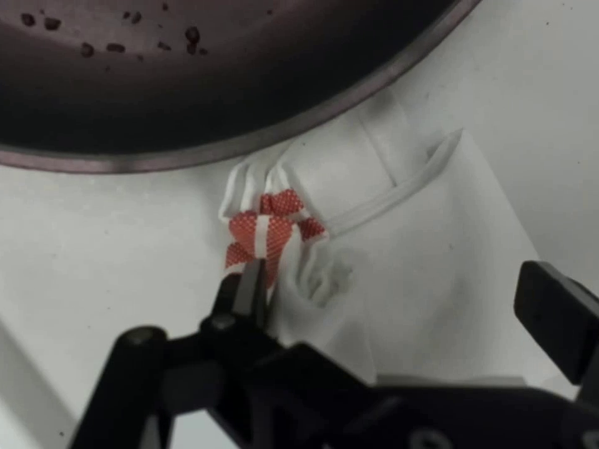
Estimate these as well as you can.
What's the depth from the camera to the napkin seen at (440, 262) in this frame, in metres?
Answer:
It's about 0.197 m away.
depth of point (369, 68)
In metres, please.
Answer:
Roughly 0.151 m.
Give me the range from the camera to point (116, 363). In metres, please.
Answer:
I'd estimate 0.100 m.
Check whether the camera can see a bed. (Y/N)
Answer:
N
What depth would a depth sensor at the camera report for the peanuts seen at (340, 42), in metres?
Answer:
I can't tell, because I don't see any peanuts.
